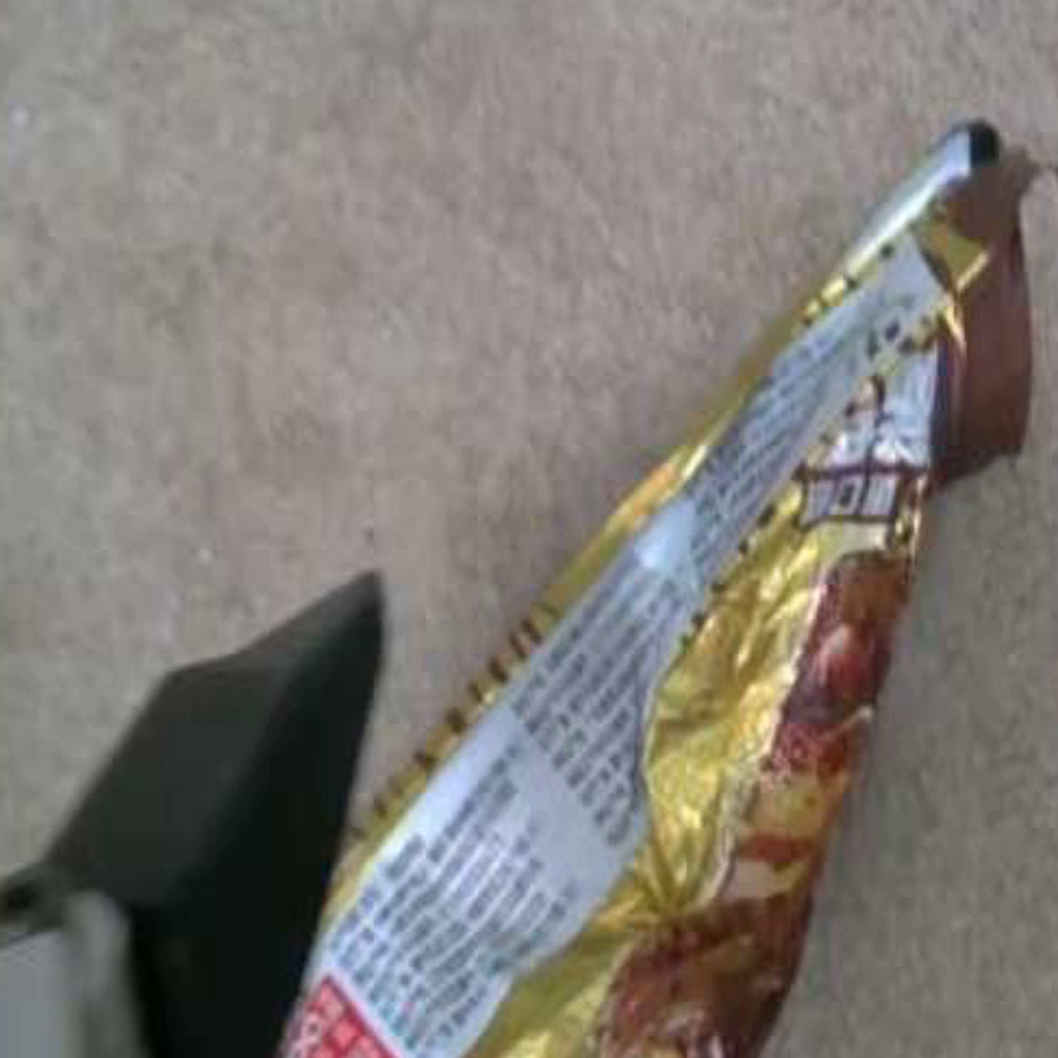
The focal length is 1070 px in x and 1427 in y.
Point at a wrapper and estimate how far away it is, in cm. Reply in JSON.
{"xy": [635, 800], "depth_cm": 18.8}
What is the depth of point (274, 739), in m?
0.10
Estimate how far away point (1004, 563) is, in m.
0.21
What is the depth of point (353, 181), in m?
0.23
